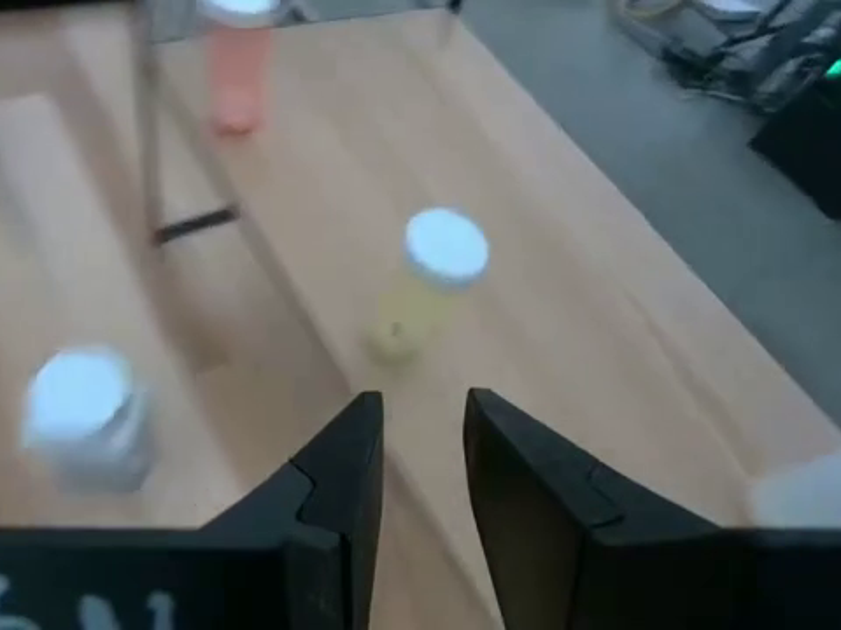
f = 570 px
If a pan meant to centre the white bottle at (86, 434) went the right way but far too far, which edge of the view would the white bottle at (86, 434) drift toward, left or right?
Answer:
Right.
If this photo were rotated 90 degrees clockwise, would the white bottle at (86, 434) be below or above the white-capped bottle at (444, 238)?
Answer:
Above.
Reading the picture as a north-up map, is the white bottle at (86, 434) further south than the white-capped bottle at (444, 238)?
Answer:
Yes.
